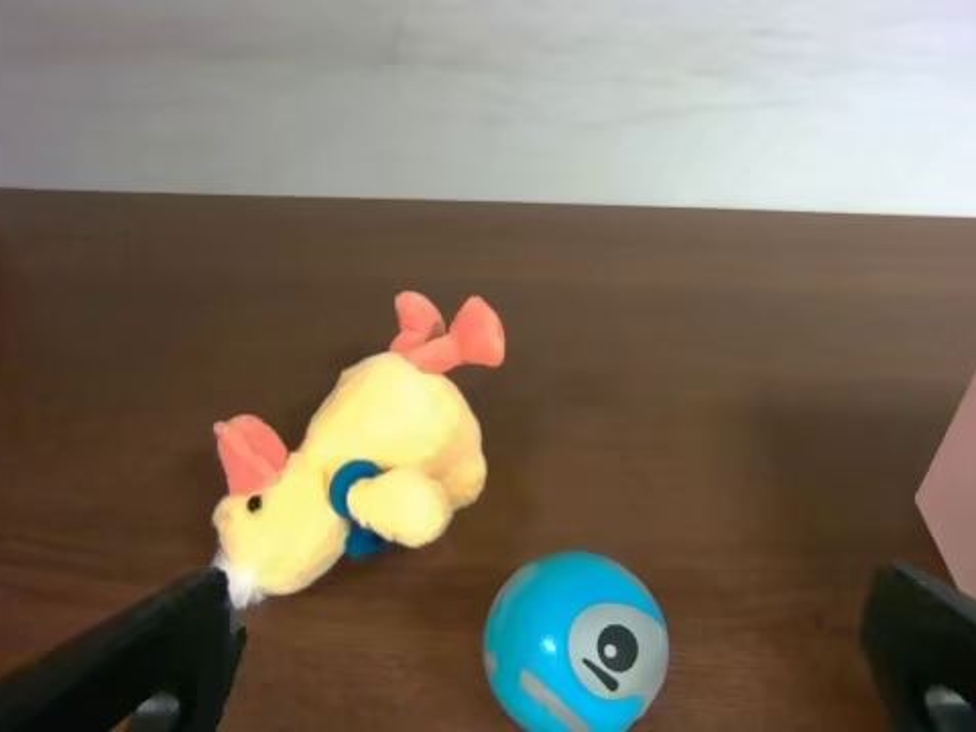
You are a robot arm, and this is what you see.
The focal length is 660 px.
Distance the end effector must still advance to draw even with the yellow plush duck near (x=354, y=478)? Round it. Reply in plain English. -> Depth-wise, along the approach, the yellow plush duck near (x=354, y=478) lies in front of the fingers by 13 cm.
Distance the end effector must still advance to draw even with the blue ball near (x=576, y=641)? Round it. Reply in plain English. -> Depth-wise, along the approach, the blue ball near (x=576, y=641) lies in front of the fingers by 6 cm.
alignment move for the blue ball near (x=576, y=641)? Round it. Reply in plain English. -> The alignment correction needed for the blue ball near (x=576, y=641) in the tool frame is 1 cm right and 8 cm down.
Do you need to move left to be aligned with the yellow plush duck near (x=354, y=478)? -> yes
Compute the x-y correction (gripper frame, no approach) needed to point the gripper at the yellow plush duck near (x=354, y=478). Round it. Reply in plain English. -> The alignment correction needed for the yellow plush duck near (x=354, y=478) in the end effector's frame is 8 cm left and 7 cm down.
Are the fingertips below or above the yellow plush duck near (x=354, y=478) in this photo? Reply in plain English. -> In the photo, the fingertips are below the yellow plush duck near (x=354, y=478).
